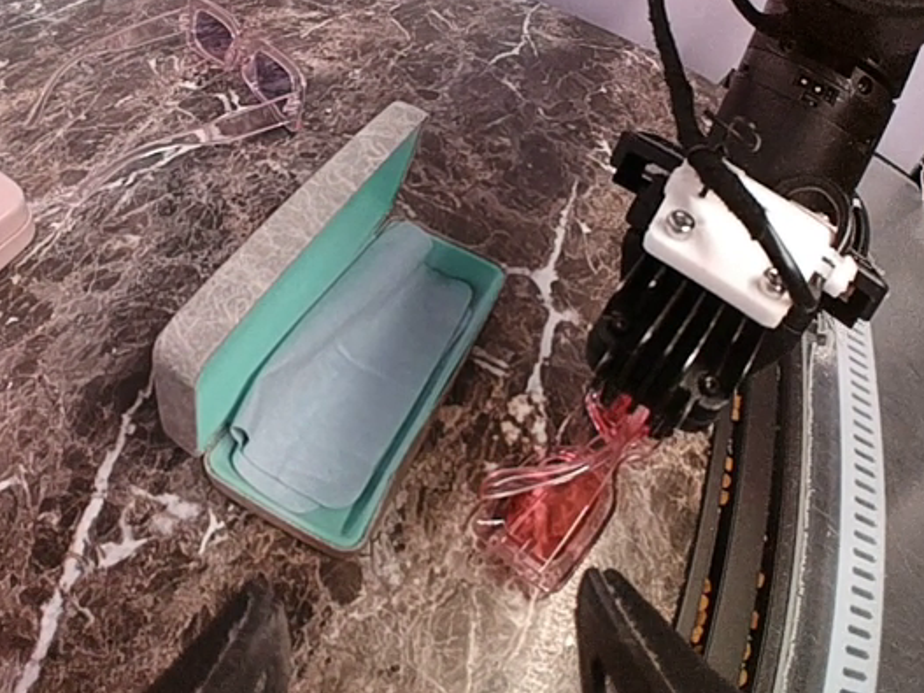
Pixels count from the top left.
Align with the marble @ (58,550): left or right?
left

sideways offset the light-blue cloth @ (319,418) vs gripper
(in mm)
left 43

How far is the marble @ (58,550) in front of your fingers, counting only the direction they point? (in mm) Leave out the unit.
60

